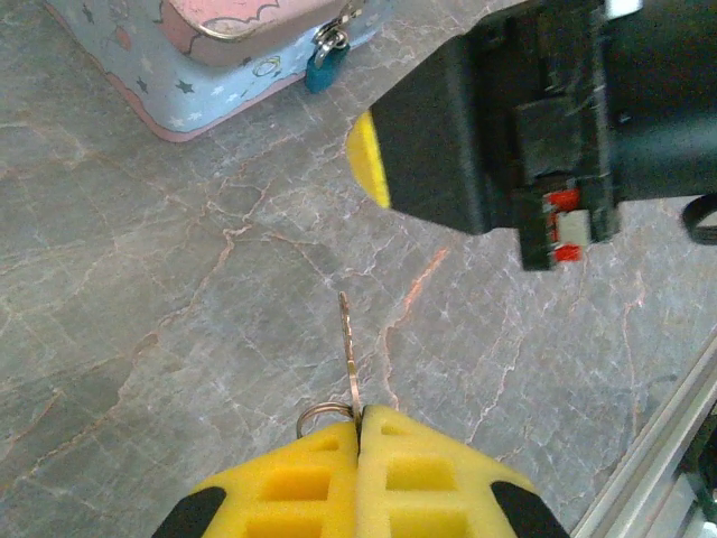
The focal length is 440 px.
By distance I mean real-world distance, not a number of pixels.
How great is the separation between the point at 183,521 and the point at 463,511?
0.036 m

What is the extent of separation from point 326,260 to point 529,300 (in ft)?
0.519

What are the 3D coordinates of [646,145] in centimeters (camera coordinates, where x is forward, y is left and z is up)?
(10.9, -7.3, 3.1)

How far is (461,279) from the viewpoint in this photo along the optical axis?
0.274 m

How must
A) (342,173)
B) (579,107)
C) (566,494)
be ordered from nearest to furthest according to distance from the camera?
(579,107)
(342,173)
(566,494)

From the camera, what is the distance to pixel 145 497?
0.525ft

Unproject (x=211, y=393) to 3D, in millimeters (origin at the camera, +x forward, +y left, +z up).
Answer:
(181, 59, -51)

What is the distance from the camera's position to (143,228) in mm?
183

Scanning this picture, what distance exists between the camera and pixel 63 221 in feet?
0.552

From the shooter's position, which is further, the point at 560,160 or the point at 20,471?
the point at 20,471

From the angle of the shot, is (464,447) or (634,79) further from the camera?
(634,79)

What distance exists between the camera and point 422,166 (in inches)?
5.62

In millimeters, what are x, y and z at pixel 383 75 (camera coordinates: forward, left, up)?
(283, -20, 125)

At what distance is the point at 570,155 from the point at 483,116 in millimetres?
40

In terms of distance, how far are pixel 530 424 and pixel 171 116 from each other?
26.3cm

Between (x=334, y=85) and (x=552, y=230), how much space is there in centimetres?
18.6

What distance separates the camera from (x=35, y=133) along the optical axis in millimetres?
171

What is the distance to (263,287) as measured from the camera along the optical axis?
205 mm

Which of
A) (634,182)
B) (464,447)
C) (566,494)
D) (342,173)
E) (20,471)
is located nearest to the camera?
(464,447)

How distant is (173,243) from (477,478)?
0.535 ft

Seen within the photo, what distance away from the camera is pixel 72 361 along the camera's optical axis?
0.159 meters

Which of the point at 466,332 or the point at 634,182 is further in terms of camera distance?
the point at 466,332

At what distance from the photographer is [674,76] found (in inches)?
4.01
